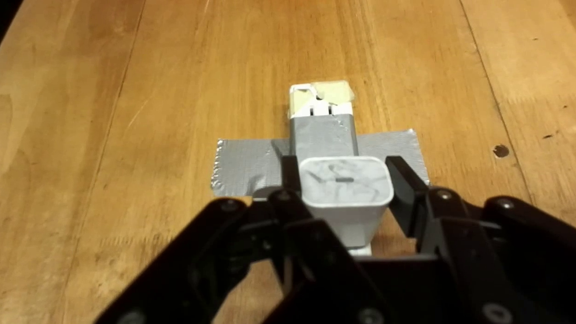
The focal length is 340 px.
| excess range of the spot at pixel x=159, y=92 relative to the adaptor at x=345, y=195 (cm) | 15.7 |
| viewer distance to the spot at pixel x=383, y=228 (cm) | 22.5 |
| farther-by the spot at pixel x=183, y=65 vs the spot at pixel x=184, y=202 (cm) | 6.6 |
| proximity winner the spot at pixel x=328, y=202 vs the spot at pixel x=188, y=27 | spot at pixel x=328, y=202 |
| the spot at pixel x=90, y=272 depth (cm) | 23.6 |
